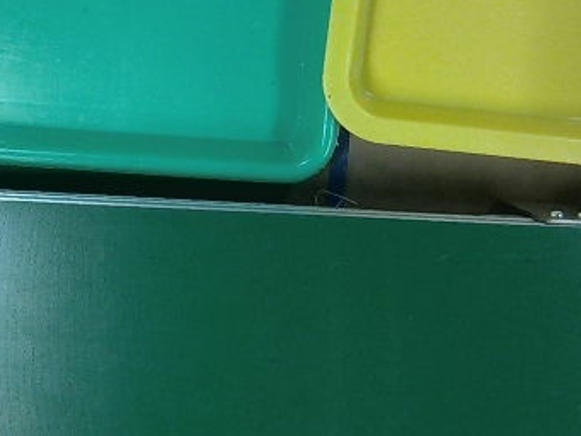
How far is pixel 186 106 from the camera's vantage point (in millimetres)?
463

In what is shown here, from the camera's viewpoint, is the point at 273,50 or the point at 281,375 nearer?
the point at 281,375

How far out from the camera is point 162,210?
40.4cm

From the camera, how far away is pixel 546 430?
1.448ft

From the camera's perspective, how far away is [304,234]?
1.350ft

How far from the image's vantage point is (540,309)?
1.404 ft

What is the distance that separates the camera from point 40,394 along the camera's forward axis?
419 millimetres

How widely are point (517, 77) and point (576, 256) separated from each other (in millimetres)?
115

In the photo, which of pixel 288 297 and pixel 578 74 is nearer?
pixel 288 297

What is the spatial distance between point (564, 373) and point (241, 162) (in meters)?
0.211

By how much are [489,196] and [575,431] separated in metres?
0.142

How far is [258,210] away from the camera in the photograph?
0.408 m

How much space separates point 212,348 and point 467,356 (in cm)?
13.7

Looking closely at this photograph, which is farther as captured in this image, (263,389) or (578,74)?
(578,74)

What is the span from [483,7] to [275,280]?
0.200 metres

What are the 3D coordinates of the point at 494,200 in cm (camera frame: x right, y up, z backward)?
(12.4, 1.1, -48.9)

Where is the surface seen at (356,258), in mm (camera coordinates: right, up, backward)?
(34, -21, -416)

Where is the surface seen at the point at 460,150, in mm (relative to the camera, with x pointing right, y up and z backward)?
(95, 38, -451)

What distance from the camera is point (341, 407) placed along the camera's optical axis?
1.413 feet

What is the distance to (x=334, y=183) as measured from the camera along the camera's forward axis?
0.480 metres

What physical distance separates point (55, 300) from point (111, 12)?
0.550ft
